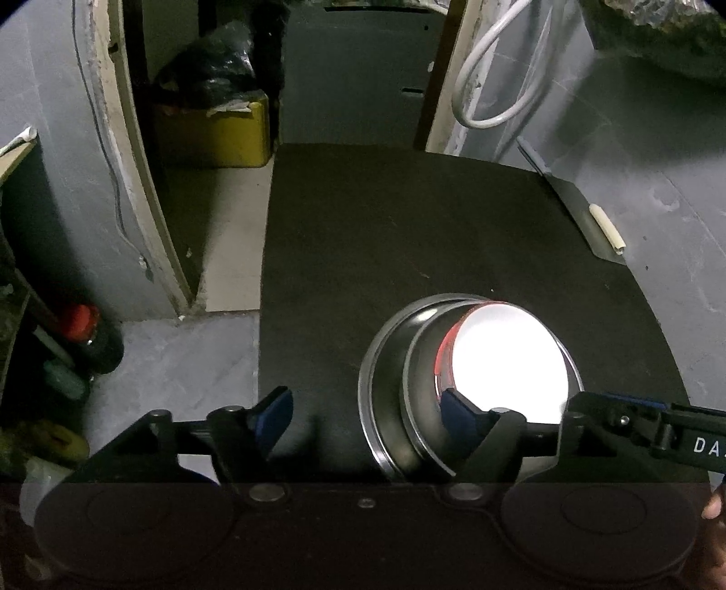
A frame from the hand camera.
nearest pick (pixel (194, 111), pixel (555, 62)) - Pixel (555, 62)
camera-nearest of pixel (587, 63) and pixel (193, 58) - Pixel (587, 63)
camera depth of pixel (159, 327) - 102 cm
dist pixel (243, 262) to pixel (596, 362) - 118 cm
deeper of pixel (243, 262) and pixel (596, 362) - Pixel (243, 262)
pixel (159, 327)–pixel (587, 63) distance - 137 cm
